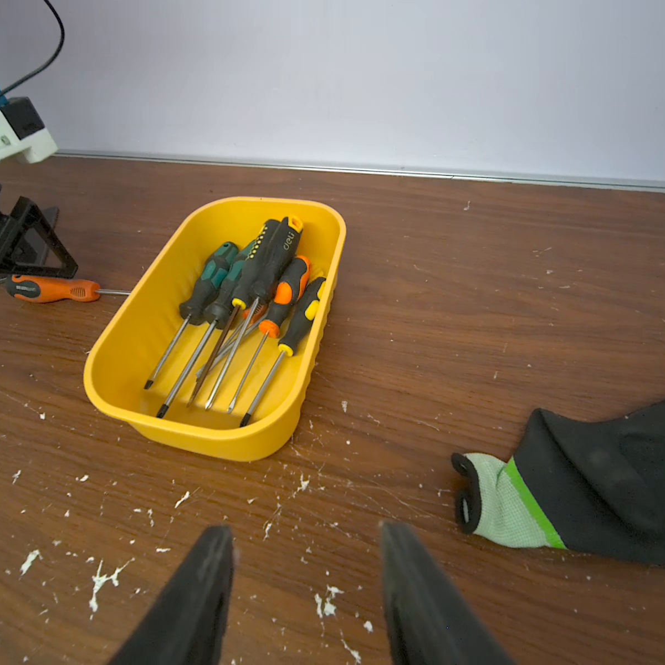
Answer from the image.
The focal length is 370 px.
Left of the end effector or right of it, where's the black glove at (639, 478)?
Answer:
Right.
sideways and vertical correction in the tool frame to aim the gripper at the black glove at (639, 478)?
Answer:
21.0 centimeters right, then 9.0 centimeters down.
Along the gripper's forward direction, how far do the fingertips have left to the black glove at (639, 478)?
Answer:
11.0 centimeters.
